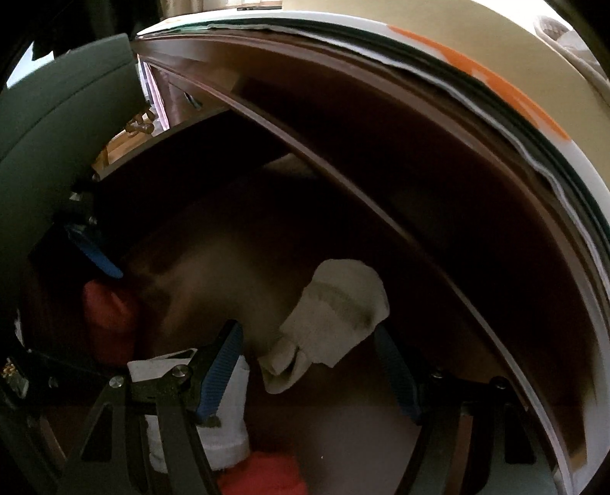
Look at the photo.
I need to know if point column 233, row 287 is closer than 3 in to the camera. No
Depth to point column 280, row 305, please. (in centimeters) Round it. 16 cm
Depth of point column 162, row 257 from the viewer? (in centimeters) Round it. 17 cm
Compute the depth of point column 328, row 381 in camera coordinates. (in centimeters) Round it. 14 cm
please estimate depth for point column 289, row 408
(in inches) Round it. 5 in
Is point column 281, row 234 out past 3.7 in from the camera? Yes
